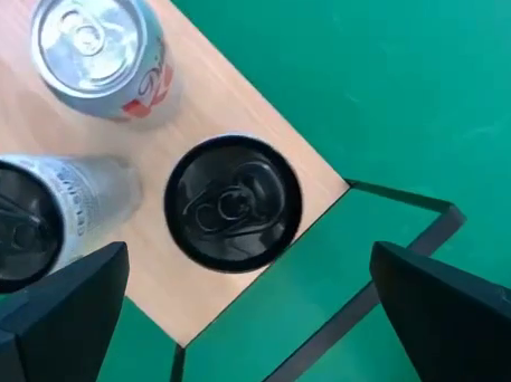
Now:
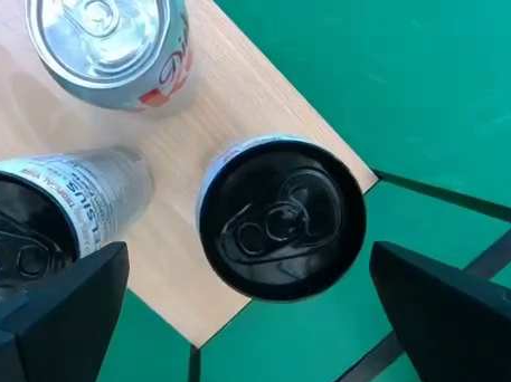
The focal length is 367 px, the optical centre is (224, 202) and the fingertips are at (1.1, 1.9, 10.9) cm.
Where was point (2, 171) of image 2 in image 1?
[4, 161]
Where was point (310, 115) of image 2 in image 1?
[284, 128]
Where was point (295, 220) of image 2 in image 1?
[243, 203]
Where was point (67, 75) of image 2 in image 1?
[61, 87]
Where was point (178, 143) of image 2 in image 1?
[164, 153]
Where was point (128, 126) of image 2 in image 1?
[119, 137]
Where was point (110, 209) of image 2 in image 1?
[95, 200]
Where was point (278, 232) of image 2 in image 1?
[230, 213]
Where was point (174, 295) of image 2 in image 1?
[161, 294]
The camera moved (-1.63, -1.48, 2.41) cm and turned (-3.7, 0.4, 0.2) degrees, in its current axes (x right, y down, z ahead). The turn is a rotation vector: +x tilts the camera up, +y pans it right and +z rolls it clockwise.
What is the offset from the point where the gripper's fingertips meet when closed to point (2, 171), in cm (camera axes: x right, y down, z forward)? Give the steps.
In image 1: (4, 161)
Lens distortion: small
Without the rotation = (4, 161) rotated by (3.7, -0.4, -0.2) degrees = (-2, 137)
Parallax in y = 137 - 171 = -34 px
Pixels from centre = 137 - 202 = -65 px
Depth = (focal length × move down - pixels from centre × move ahead) / parallax = (367 × (-1.48) - (-65) × 2.41) / (-34) = (-543.16 - (-156.65)) / (-34) = -386.51 / (-34) = 11.4 cm
Right of the camera = (x - centre x) × depth / focal length = (2 - 224) × 11.4 / 367 = -6.9 cm
Down from the camera = (y - centre y) × depth / focal length = (171 - 202) × 11.4 / 367 = -1.0 cm
From the fingertips = (right, down, depth) - fingertips = (-6.9, -1.0, 11.4) - (1.1, 1.9, 10.9) = (-8.0, -2.9, 0.5) cm
Between the fingers? no
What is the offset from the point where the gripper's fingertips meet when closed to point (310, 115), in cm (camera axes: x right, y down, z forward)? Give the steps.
In image 1: (284, 128)
Lens distortion: small
Without the rotation = (284, 128) rotated by (3.7, -0.4, -0.2) degrees = (282, 103)
Parallax in x = 282 - 310 = -28 px
Pixels from centre = 282 - 224 = 58 px
Depth = (focal length × move right - pixels from centre × move ahead) / parallax = (367 × (-1.63) - 58 × 2.41) / (-28) = (-598.21 - 139.78) / (-28) = -737.99 / (-28) = 26.4 cm
Right of the camera = (x - centre x) × depth / focal length = (310 - 224) × 26.4 / 367 = 6.2 cm
Down from the camera = (y - centre y) × depth / focal length = (115 - 202) × 26.4 / 367 = -6.3 cm
From the fingertips = (right, down, depth) - fingertips = (6.2, -6.3, 26.4) - (1.1, 1.9, 10.9) = (5.1, -8.2, 15.5) cm
Between the fingers? no
